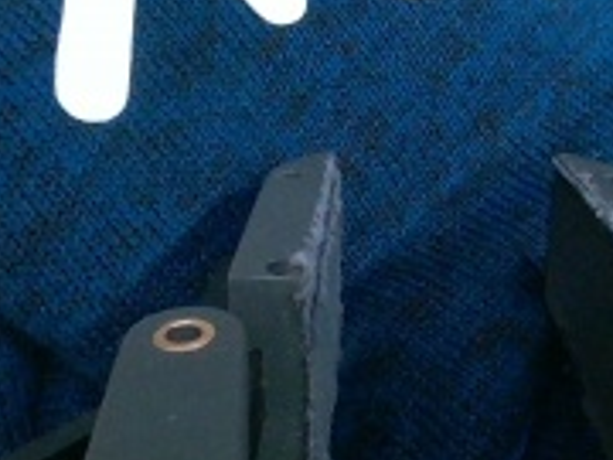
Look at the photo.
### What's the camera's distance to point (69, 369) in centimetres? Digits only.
8.7

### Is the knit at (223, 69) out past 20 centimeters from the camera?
No

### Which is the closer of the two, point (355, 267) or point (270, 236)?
point (270, 236)

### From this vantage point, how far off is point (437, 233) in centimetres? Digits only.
10.2

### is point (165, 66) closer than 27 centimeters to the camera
Yes

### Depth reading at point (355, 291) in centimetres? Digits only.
9.7

